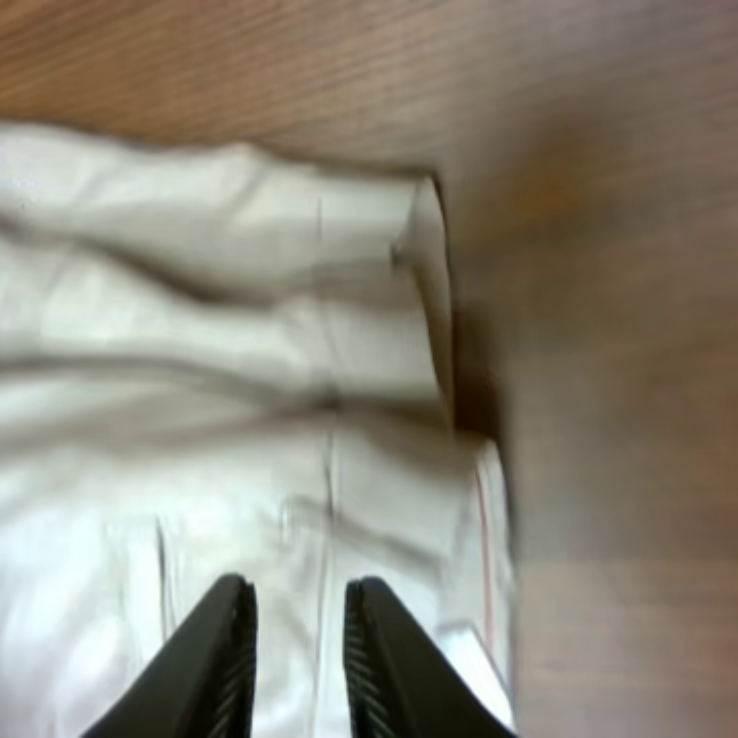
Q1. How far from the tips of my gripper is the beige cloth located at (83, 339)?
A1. 6.1 in

